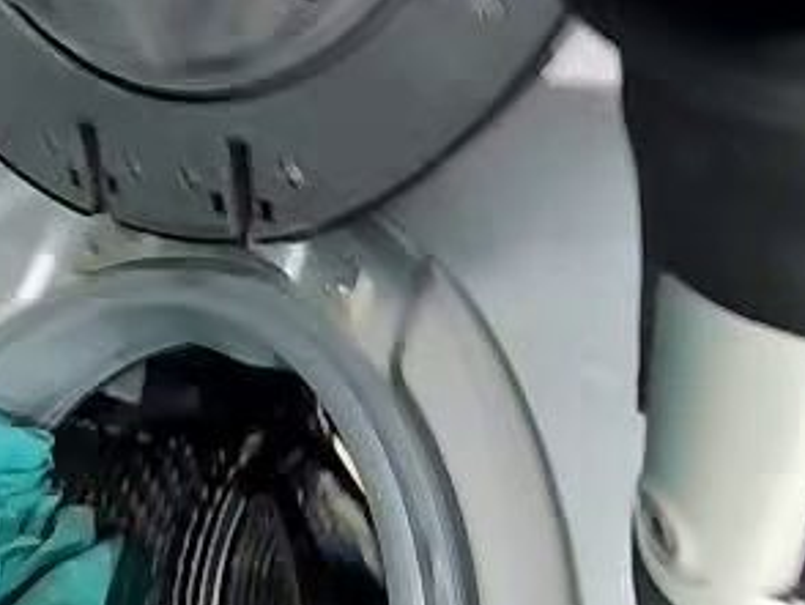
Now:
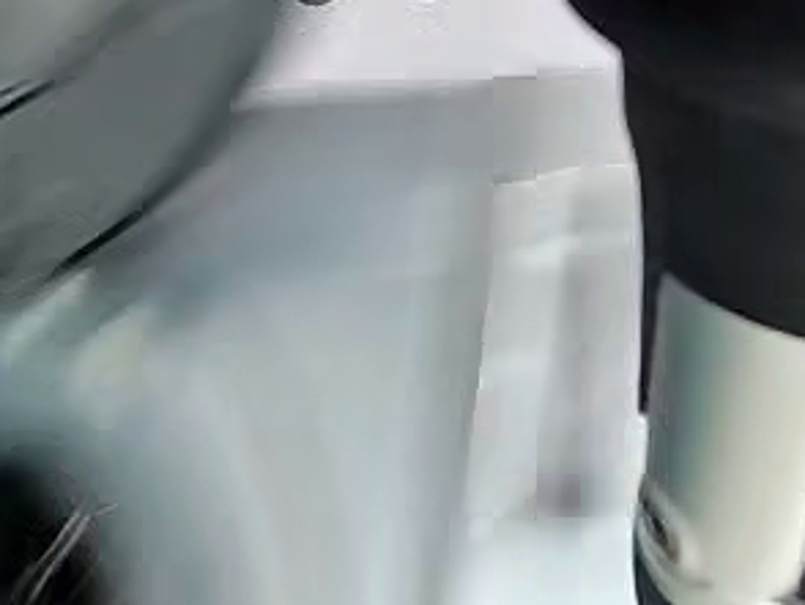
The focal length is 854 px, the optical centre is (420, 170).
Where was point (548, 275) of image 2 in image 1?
out of view
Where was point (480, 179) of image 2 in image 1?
hidden
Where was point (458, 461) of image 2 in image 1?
hidden
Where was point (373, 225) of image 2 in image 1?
hidden
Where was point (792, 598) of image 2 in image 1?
on the gripper
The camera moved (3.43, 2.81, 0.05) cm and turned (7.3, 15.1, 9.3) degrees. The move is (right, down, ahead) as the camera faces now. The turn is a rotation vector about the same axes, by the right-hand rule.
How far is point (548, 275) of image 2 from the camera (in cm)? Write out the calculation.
Same point in image 1: out of view, so can't triangulate
Estimated depth ≈ 33.9 cm
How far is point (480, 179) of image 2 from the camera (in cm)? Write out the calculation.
Same point in image 1: hidden, so can't triangulate
Estimated depth ≈ 36.4 cm
